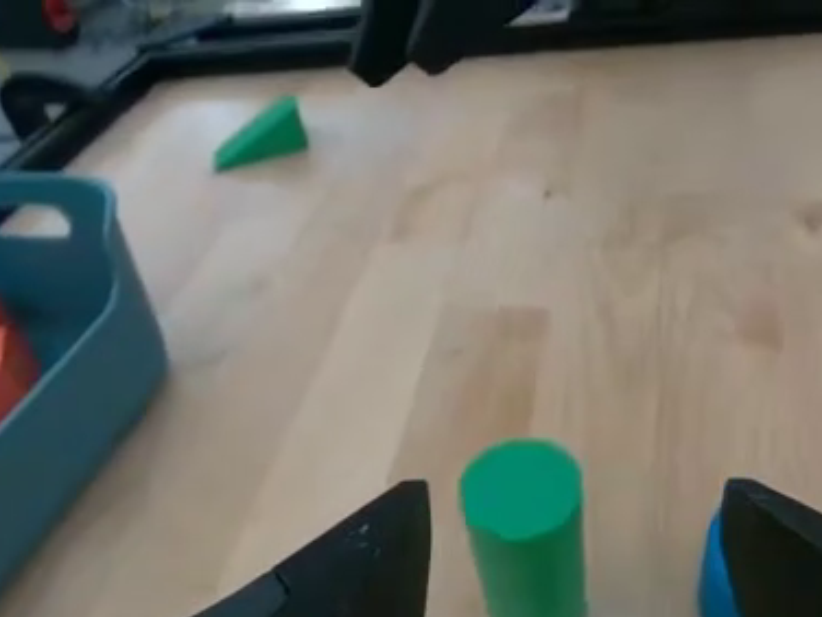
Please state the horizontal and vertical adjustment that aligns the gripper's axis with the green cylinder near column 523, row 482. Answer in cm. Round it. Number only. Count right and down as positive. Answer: [-1, 2]
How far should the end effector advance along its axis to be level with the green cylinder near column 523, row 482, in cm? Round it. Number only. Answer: 6
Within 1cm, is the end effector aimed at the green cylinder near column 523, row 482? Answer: nope
